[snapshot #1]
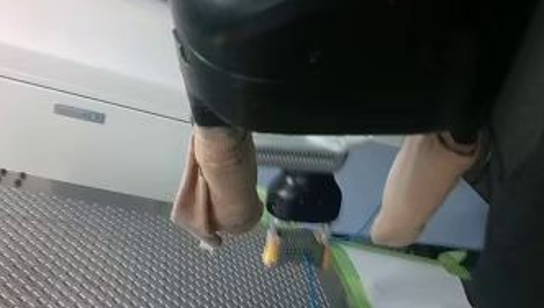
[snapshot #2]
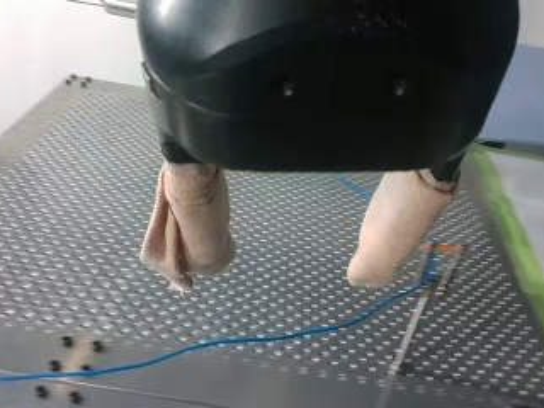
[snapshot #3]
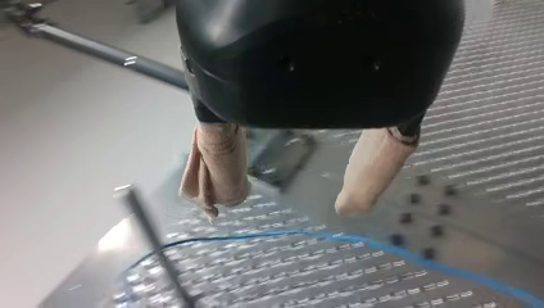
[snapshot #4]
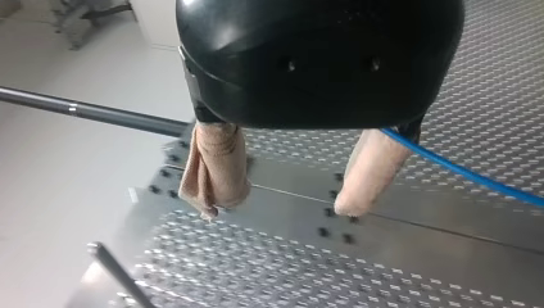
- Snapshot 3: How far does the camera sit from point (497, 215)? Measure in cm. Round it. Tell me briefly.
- 40 cm or so.
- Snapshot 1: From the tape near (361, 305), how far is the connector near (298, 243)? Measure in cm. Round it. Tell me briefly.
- Best guess: 35 cm.
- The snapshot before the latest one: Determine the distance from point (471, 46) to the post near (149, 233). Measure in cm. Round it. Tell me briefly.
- 59 cm
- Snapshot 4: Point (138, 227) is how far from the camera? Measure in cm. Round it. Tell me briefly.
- About 50 cm from the camera.
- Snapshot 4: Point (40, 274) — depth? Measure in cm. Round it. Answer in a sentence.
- The depth is 127 cm.
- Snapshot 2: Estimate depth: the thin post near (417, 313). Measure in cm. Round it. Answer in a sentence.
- The camera is 50 cm from the thin post near (417, 313).
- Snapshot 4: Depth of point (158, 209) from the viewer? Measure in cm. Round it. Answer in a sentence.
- The camera is 52 cm from point (158, 209).
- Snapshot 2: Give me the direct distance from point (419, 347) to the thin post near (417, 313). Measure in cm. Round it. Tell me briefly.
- roughly 9 cm
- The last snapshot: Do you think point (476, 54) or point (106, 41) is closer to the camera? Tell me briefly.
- Point (476, 54), it seems.
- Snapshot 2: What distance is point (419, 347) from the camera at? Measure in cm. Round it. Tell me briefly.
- Around 57 cm.
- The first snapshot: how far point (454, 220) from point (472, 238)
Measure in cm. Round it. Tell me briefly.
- Roughly 7 cm in a straight line.
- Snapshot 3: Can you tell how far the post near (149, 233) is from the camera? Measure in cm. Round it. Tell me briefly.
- Depth: 26 cm.
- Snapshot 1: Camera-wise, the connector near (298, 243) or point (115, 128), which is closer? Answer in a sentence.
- The closer one is the connector near (298, 243).
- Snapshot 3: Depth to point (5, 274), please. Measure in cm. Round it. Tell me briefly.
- About 116 cm.
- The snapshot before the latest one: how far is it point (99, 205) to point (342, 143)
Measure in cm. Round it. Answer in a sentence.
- They're about 110 cm apart.
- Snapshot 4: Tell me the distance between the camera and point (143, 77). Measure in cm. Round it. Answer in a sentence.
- The depth is 186 cm.
